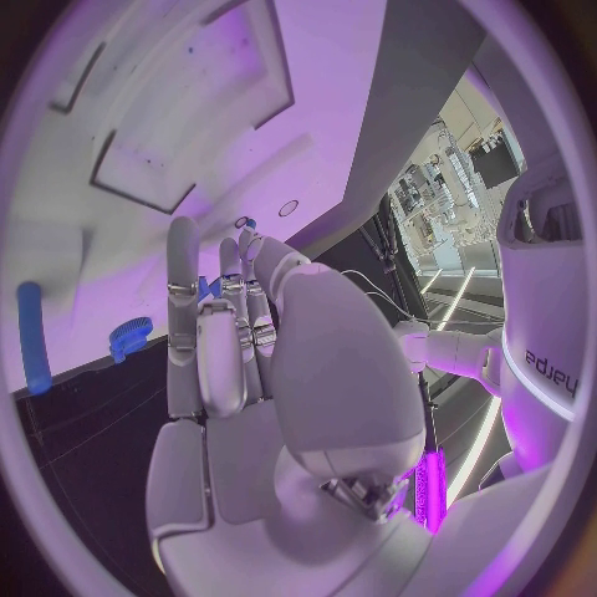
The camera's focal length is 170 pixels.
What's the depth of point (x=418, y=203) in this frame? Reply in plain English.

The z-distance from the camera to point (x=418, y=203) is 8.5 feet.

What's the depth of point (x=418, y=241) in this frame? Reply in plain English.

The z-distance from the camera to point (x=418, y=241) is 9.6 feet.

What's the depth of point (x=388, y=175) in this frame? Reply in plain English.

The z-distance from the camera to point (x=388, y=175) is 0.8 feet.

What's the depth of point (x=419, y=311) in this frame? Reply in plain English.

The z-distance from the camera to point (x=419, y=311) is 4.2 feet.

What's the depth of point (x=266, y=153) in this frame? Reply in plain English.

The z-distance from the camera to point (x=266, y=153) is 0.3 feet.

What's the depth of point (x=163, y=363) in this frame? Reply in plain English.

The z-distance from the camera to point (x=163, y=363) is 2.2 feet.

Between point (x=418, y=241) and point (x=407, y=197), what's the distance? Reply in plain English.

Point (x=418, y=241) and point (x=407, y=197) are 2.7 feet apart.

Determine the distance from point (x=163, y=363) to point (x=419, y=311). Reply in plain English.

The real-world distance between point (x=163, y=363) and point (x=419, y=311) is approximately 6.3 feet.

